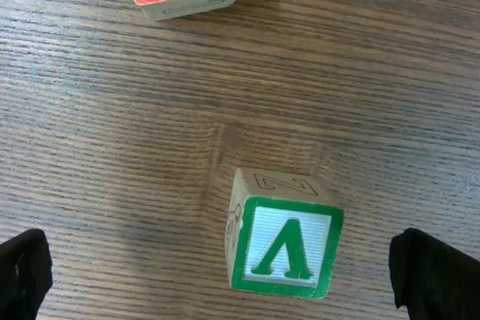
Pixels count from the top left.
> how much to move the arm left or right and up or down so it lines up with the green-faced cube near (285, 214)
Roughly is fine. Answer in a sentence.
Centering the claw on the green-faced cube near (285, 214) means moving it 2 cm right and 0 cm up.
